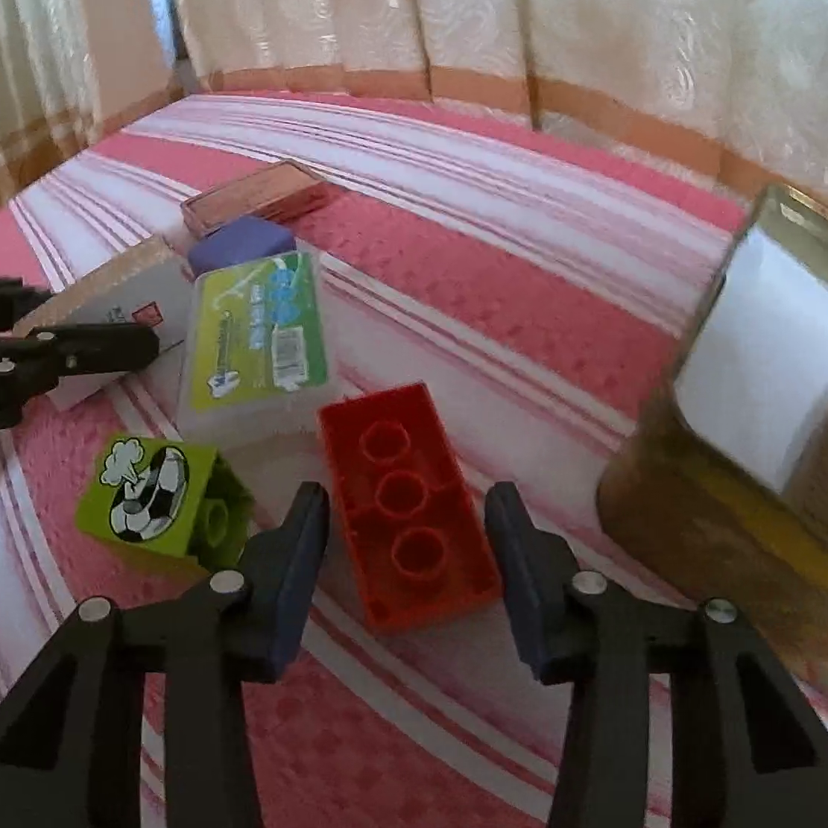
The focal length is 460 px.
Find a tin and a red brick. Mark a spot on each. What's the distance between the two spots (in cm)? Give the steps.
Tin: pixel (764, 578), depth ≈ 7.5 cm
Red brick: pixel (408, 503), depth ≈ 11.1 cm
Gap in the image plane ≈ 8.6 cm
Depth gap = 11.1 - 7.5 = 3.6 cm
Total distance = √(gap in the image plane² + depth gap²) = √(8.6² + 3.6²) = 9.3 cm
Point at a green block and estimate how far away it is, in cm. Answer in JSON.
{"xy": [158, 495], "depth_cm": 10.0}
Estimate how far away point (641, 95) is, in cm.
24.4
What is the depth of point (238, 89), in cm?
46.6
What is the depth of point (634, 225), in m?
0.221
